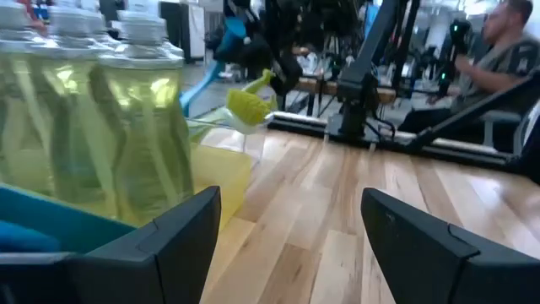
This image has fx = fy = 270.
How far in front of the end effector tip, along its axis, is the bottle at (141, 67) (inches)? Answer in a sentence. The fingertips would come level with the bottle at (141, 67) after a forward move of 4.8 in.
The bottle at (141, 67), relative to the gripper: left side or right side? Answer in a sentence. Compared with the jaws, the bottle at (141, 67) is off to the left.
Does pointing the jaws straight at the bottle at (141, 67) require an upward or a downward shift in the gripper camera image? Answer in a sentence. In my own camera frame, to point at the bottle at (141, 67) I have to go up.
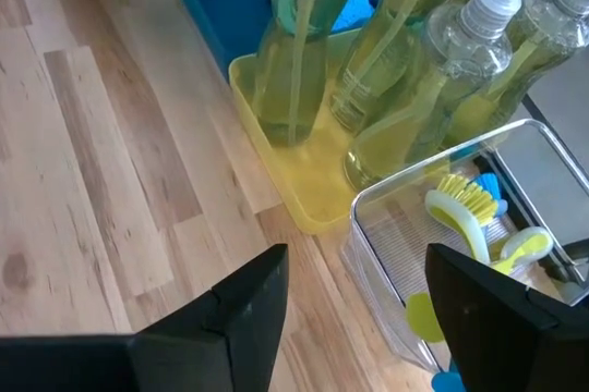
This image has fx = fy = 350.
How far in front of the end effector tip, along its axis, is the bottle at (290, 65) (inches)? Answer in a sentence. The fingertips would come level with the bottle at (290, 65) after a forward move of 9.0 in.
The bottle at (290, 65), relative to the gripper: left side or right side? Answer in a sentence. Compared with the jaws, the bottle at (290, 65) is off to the left.
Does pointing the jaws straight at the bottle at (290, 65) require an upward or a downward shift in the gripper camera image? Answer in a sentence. In my own camera frame, to point at the bottle at (290, 65) I have to go up.
